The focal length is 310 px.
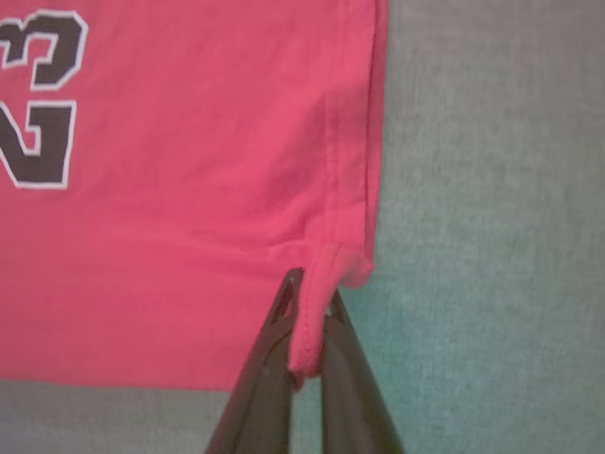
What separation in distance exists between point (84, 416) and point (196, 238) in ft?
0.387

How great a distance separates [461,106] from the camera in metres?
0.144

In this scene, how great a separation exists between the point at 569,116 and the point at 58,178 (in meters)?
0.241

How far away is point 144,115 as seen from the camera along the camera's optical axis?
0.493ft

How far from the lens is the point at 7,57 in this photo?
0.529ft

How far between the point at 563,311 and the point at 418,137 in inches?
3.88

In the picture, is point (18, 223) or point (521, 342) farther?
point (18, 223)

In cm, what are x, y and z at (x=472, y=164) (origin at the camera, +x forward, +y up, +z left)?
(14.0, 2.7, -7.6)

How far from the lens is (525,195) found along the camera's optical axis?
136mm

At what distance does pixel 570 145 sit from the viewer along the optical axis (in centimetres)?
13.7

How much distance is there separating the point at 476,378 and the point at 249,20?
193 millimetres

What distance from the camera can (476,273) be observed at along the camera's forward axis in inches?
5.29

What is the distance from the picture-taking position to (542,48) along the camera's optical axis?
144 millimetres

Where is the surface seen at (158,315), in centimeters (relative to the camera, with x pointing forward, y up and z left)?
(14.2, -4.1, 6.7)

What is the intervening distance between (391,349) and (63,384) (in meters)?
0.169

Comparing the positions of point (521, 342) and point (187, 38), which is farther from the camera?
point (187, 38)

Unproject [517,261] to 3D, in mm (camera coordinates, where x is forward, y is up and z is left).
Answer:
(133, -15, -94)

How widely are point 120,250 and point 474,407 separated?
176mm

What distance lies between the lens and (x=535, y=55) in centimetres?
14.4

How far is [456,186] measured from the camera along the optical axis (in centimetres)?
13.9
